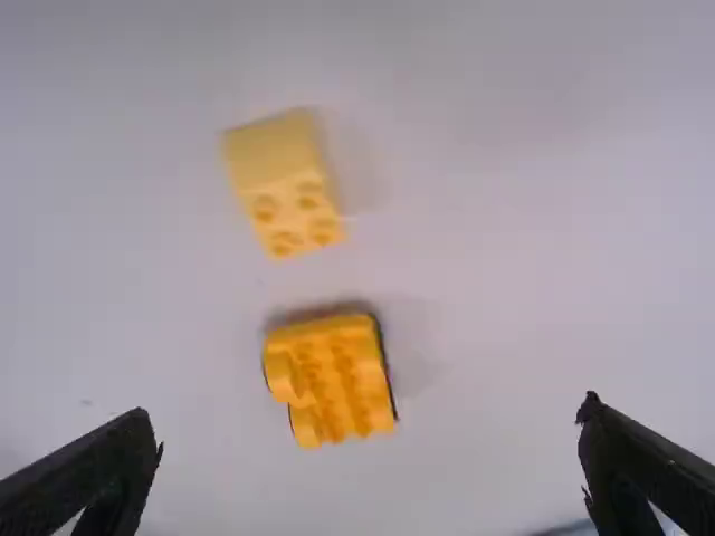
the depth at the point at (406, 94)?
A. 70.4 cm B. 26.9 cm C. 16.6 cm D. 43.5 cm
C.

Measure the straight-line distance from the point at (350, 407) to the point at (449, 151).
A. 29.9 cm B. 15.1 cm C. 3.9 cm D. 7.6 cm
B.

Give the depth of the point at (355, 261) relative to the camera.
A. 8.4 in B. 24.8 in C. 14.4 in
A.

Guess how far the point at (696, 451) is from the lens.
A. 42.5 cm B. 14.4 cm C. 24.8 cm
A.

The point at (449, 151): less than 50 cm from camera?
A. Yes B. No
A.

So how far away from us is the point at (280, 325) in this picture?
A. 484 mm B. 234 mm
B.

